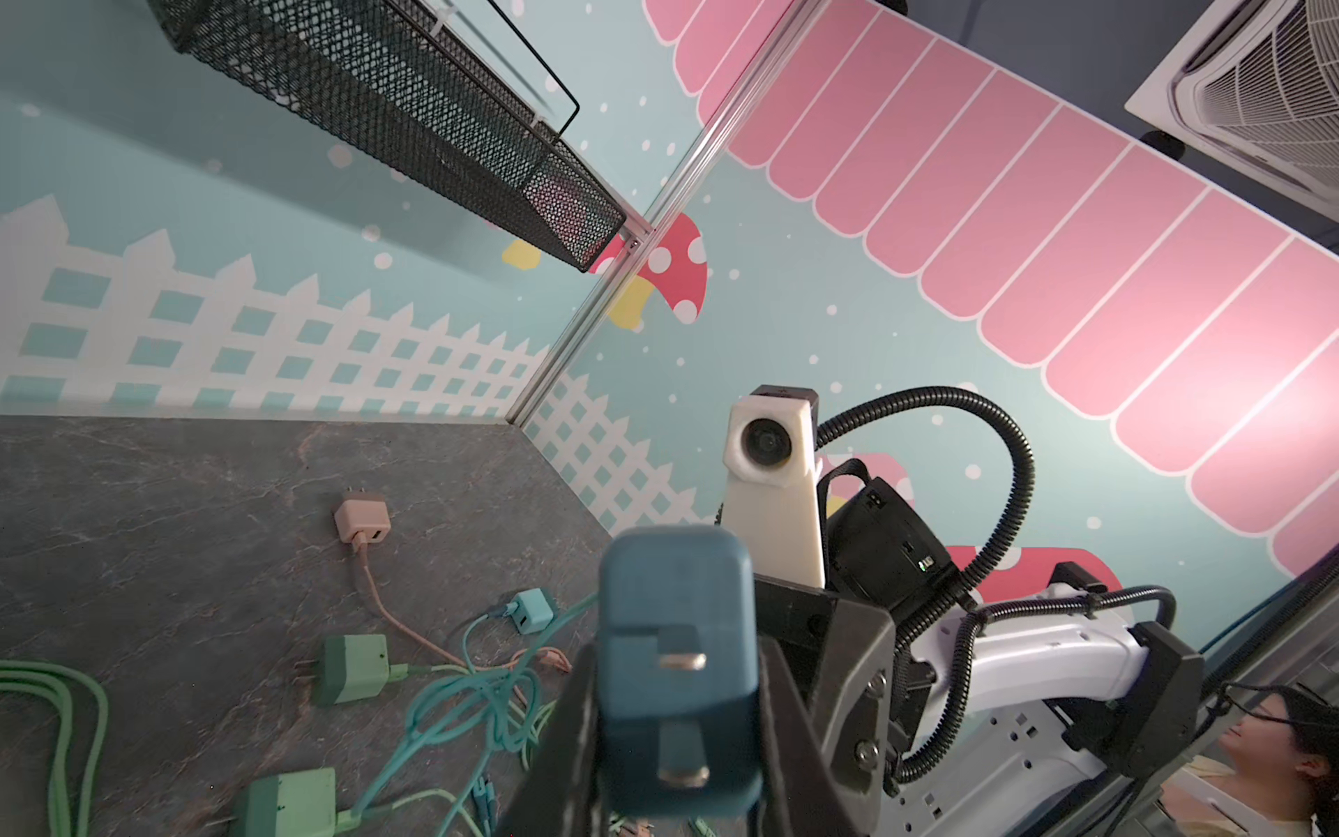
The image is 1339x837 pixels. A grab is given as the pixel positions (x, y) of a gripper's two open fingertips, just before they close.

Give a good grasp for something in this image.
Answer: [[361, 731], [363, 626]]

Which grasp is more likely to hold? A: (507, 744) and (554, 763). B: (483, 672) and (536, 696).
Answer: B

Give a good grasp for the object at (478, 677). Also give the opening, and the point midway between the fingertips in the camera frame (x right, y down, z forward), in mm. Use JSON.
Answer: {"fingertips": [[444, 657], [527, 684]], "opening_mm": 86, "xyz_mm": [-181, 237, 443]}

